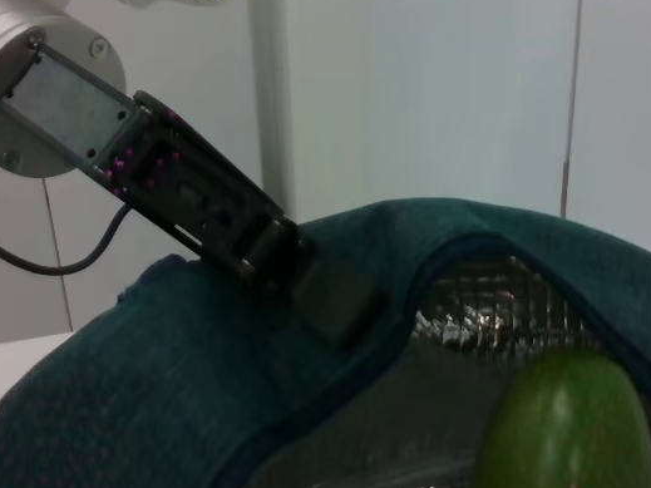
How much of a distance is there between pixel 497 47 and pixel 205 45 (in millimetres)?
721

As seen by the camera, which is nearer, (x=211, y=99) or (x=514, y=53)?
(x=514, y=53)

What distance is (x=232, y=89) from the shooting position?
1236mm

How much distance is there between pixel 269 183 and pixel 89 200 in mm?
334

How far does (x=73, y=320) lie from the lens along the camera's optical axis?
1.458m

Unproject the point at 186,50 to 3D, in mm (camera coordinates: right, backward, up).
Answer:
(-217, -1211, 302)

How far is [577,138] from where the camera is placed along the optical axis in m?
0.514

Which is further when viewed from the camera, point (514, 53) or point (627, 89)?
point (514, 53)

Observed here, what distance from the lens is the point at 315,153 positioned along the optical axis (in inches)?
41.44

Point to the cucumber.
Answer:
[562, 456]

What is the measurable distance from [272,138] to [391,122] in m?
0.506

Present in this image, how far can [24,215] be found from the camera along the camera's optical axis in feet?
4.511

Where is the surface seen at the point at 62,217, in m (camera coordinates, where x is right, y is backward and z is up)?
(-0.468, -1.389, 0.047)

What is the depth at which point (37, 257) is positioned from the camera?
1410mm

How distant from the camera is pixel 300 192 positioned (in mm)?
1140

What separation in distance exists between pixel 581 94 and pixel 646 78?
60mm

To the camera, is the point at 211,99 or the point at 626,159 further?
the point at 211,99

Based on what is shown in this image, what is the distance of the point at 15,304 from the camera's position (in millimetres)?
1438
